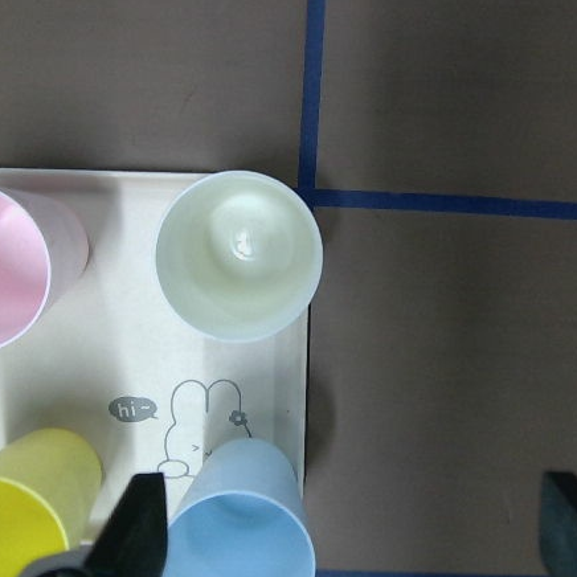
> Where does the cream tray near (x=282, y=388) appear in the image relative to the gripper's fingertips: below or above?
Above.
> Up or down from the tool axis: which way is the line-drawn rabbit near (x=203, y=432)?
down
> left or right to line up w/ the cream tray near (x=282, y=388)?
left
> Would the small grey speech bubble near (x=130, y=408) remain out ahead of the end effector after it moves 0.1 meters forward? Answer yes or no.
Yes.
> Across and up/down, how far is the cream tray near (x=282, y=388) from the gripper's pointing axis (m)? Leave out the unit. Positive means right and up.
[-0.032, -0.041]
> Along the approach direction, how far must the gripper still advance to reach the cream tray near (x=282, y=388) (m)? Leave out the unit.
0.206
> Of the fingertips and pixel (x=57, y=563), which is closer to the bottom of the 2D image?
Pixel (x=57, y=563).
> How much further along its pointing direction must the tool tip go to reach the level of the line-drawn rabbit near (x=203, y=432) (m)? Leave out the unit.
0.206
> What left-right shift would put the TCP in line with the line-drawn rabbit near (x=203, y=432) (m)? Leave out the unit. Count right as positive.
-0.080
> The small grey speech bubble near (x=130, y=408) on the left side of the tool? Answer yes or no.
Yes.
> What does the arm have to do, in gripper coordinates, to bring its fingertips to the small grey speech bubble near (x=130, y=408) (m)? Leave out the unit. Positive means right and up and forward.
[-0.123, -0.052, 0.202]
